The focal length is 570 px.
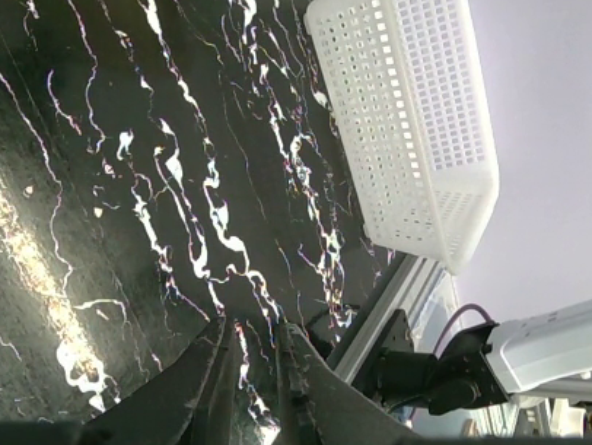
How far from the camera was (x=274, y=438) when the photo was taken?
49.4 cm

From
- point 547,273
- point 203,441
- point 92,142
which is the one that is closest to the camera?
point 203,441

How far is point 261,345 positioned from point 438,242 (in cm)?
22.4

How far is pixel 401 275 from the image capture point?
0.760 metres

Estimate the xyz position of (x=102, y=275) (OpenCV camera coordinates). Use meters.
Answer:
(-0.123, 0.033, 0.354)

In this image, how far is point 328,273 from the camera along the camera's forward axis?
1.964 ft

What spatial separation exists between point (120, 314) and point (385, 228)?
35.9 centimetres

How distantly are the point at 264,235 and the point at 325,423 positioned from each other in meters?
0.430

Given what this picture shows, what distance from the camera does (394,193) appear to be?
0.611 metres

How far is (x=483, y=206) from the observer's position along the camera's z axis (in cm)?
74.6

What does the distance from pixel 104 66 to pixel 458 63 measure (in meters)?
0.512

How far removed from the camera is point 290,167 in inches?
21.80

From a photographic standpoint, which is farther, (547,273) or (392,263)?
(547,273)

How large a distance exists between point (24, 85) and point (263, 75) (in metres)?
0.247

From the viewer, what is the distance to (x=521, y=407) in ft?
4.106

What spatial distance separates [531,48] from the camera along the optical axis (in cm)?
73.8

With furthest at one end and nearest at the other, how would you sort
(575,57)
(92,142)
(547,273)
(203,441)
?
(547,273)
(575,57)
(92,142)
(203,441)

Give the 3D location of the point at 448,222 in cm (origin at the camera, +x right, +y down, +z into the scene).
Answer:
(18.7, 0.1, 71.6)

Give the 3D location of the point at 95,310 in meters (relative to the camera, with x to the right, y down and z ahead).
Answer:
(-0.125, 0.055, 0.346)

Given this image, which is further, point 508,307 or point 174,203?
point 508,307

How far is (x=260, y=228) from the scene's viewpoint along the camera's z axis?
1.650ft

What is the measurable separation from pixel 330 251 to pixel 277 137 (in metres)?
0.140

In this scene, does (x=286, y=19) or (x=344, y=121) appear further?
(x=344, y=121)
